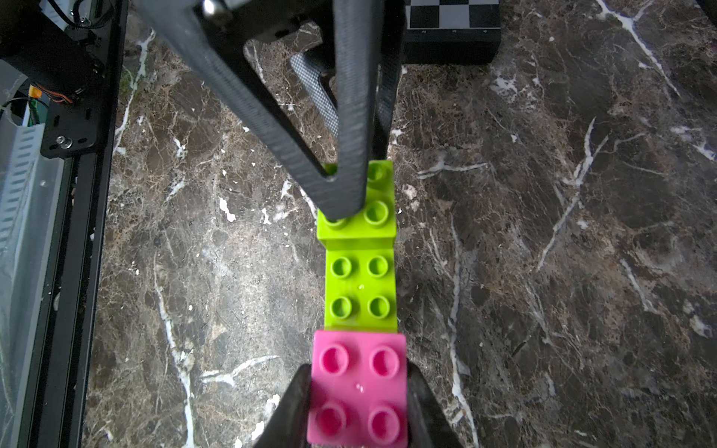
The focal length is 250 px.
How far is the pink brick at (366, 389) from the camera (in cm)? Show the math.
True span ≈ 3.0 cm
Endpoints: (311, 387), (405, 391)
Apparent span = √((405 - 311)² + (391 - 387)²) = 94 px
Depth = focal length · true span / apparent span = 250 · 3.0 / 94 = 8.0 cm
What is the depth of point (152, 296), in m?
0.25
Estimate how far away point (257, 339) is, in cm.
23.1
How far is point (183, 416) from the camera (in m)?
0.22
